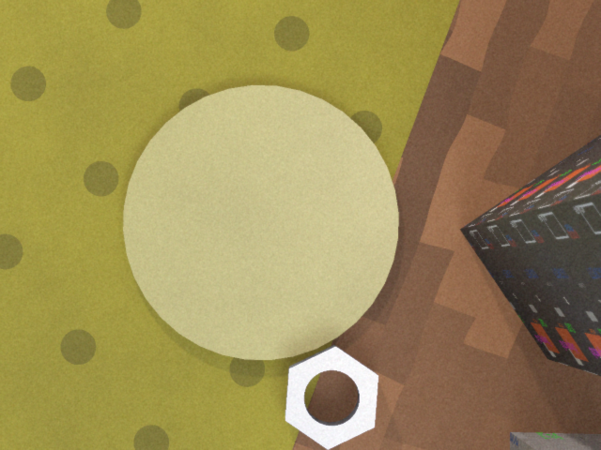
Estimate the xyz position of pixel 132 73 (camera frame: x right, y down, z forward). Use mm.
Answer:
(-62, -56, 645)

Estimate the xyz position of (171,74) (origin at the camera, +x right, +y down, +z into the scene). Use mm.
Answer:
(-48, -56, 645)

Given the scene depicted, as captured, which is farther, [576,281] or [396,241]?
[396,241]

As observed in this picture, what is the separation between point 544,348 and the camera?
630mm

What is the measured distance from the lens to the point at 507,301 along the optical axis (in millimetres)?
643

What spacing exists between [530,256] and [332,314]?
5.46 inches

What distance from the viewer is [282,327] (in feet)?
2.094

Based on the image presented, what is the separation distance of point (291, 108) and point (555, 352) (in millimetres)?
132

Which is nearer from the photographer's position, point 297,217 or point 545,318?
point 545,318

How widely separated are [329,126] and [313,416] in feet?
0.351

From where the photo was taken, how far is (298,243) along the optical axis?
639 mm

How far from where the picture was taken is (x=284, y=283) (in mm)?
639

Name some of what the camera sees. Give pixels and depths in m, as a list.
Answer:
- nut (340, 427): 0.624 m

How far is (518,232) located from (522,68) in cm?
15.5

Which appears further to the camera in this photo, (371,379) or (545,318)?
(371,379)

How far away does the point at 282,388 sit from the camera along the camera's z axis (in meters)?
0.642

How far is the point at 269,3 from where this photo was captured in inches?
25.45

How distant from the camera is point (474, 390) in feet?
2.107
